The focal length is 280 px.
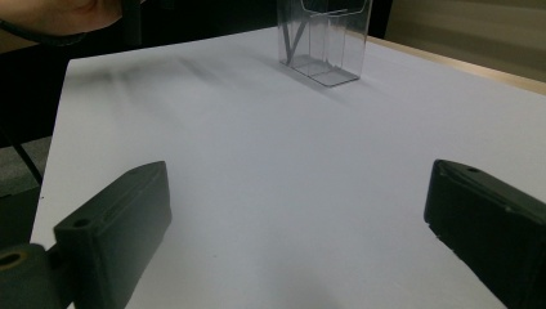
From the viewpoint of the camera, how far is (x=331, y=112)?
1.002 ft

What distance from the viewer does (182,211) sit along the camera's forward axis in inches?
7.82

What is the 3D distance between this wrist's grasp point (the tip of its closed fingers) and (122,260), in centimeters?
6.8

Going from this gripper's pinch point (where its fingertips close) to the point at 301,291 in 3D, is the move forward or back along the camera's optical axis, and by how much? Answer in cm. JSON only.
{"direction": "forward", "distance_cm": 3.6}

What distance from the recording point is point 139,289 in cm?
15.4

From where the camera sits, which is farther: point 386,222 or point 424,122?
point 424,122

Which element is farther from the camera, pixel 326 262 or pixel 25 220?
pixel 25 220

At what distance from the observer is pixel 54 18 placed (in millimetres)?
340

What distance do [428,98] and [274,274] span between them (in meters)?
0.278

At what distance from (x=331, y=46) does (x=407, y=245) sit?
0.244 metres

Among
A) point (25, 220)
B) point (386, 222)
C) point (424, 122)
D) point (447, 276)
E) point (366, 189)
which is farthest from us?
point (424, 122)

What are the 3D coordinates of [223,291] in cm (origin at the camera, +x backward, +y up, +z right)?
(-15.0, -7.4, -2.6)

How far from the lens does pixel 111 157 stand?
0.842 feet

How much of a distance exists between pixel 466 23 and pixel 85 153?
1.517 m

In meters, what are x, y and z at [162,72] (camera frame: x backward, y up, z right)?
(-0.428, 0.125, -0.168)

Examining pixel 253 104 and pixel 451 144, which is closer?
pixel 451 144

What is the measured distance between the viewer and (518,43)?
1128mm

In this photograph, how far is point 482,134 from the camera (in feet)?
0.854

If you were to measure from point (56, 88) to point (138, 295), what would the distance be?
1.412 metres

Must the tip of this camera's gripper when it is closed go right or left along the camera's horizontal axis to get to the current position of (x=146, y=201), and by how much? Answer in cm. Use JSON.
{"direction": "left", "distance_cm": 4.1}

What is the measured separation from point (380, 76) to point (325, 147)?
18.7cm

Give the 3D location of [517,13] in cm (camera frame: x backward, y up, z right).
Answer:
(-109.3, 55.1, 95.8)

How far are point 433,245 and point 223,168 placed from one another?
160mm

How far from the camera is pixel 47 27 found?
1.123 ft

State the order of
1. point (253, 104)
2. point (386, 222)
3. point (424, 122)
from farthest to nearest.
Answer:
point (253, 104), point (424, 122), point (386, 222)

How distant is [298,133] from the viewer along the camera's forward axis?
0.275 meters

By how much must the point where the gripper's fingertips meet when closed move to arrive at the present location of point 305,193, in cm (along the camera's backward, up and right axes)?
(-9.5, -2.3, 1.6)
